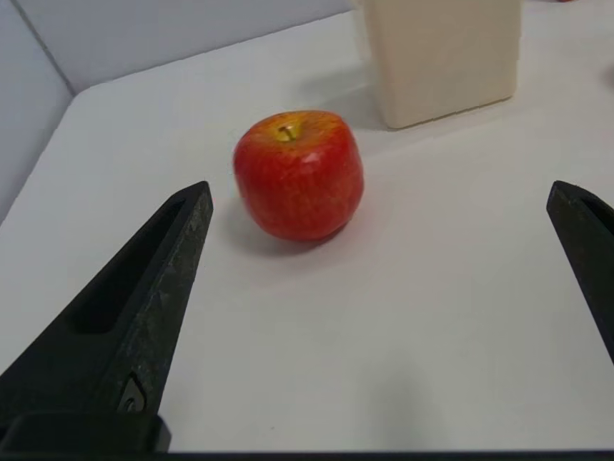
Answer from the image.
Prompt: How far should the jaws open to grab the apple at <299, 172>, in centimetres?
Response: About 7.0 cm

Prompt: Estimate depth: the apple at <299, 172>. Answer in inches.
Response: About 9.6 in

